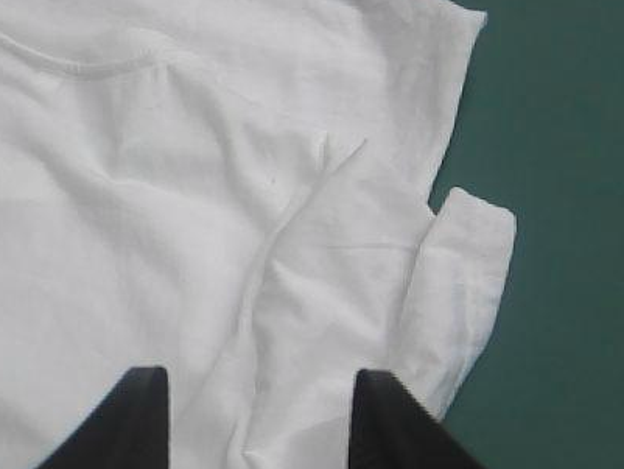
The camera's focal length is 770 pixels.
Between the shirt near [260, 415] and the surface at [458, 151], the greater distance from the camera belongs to the surface at [458, 151].
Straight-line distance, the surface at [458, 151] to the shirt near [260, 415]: 0.16 meters.
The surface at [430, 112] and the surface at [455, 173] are 0.04 meters apart.
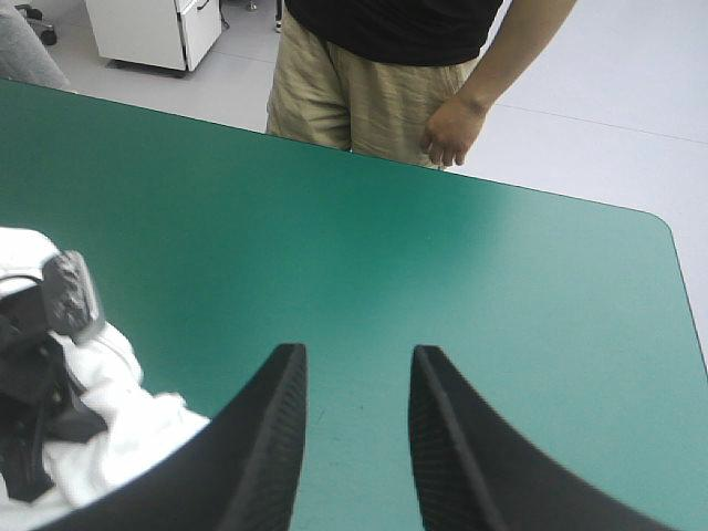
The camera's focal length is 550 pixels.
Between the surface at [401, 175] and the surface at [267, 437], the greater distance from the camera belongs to the surface at [401, 175].
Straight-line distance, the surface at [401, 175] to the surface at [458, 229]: 0.13 meters.
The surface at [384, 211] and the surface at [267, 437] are 0.64 meters apart.
